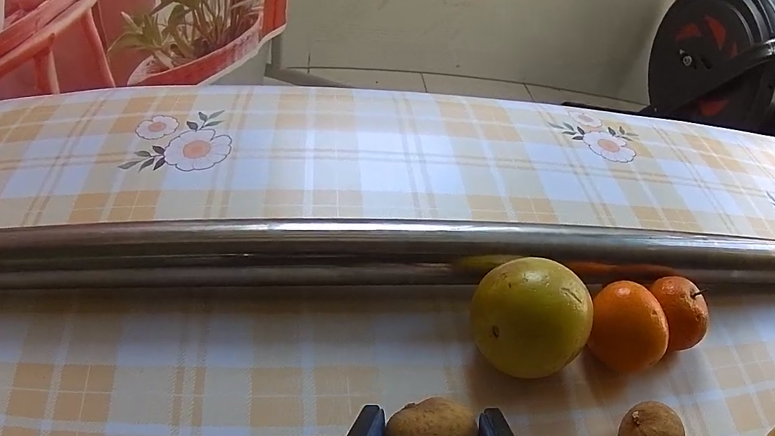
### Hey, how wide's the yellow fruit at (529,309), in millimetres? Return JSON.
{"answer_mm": 47}

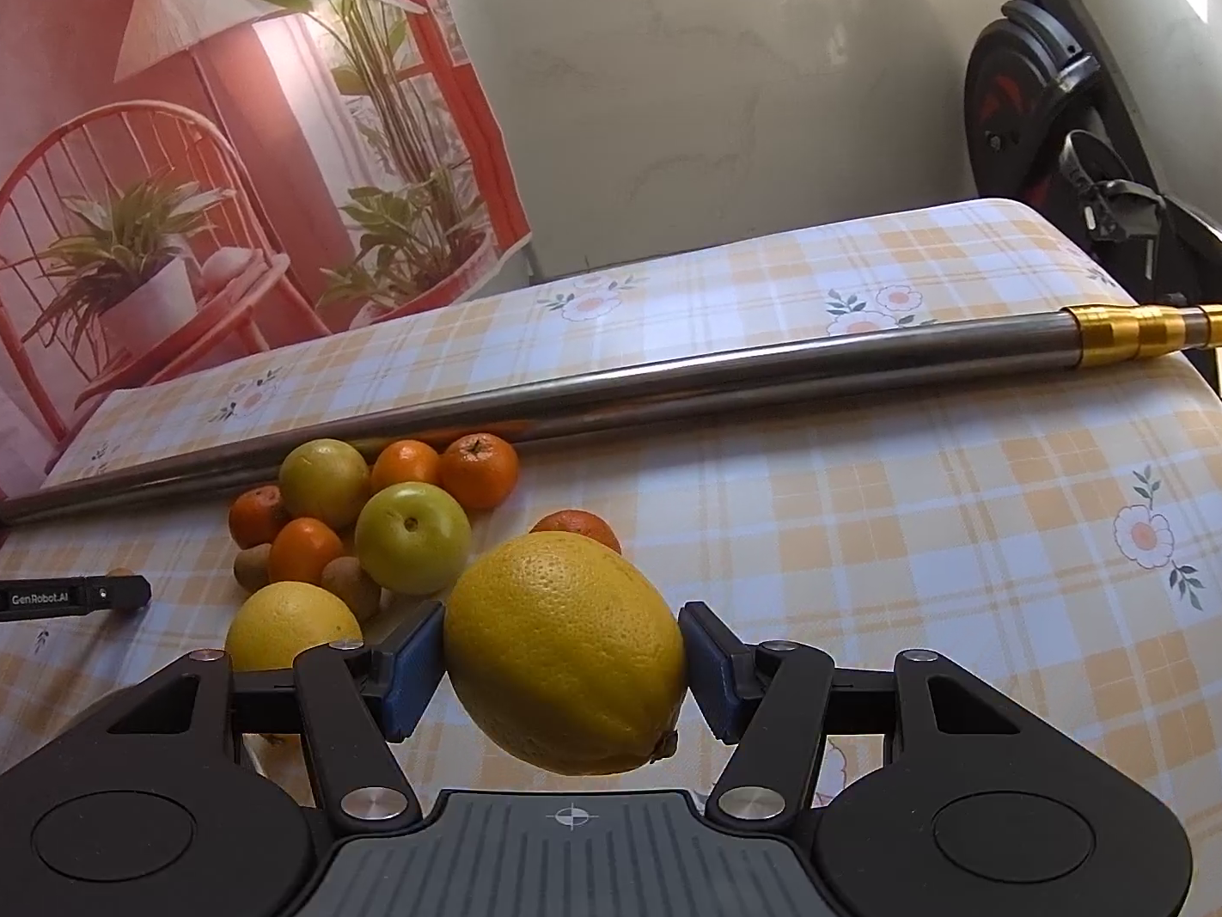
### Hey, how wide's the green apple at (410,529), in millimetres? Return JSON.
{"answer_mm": 47}

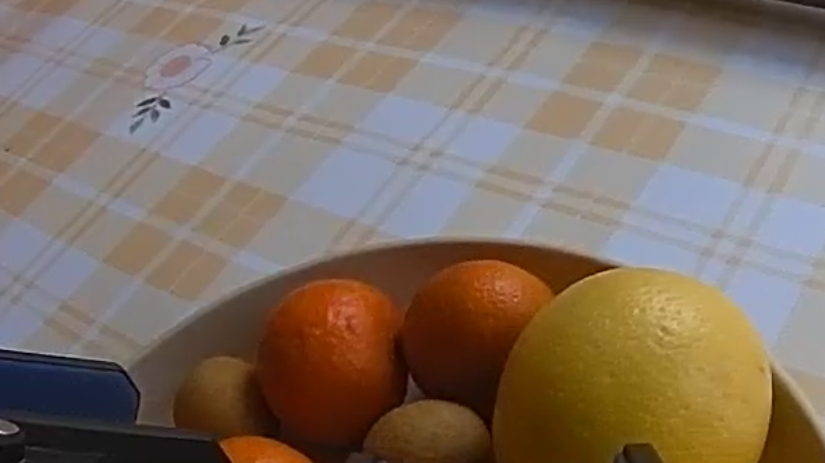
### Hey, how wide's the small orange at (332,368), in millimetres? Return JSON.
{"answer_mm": 35}

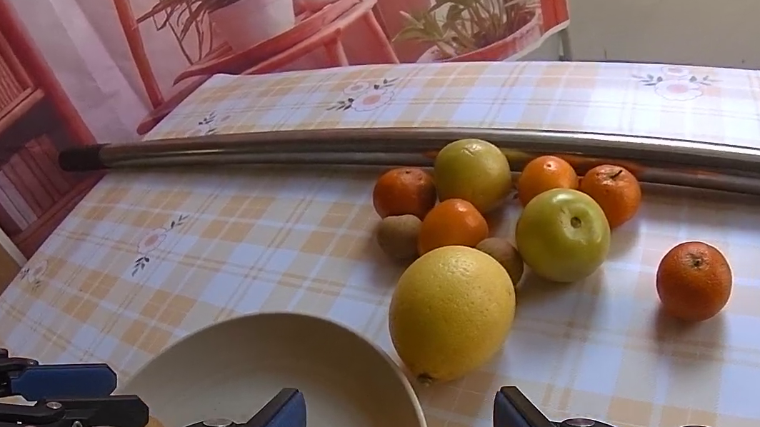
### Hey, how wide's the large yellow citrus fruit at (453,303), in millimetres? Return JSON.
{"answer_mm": 59}

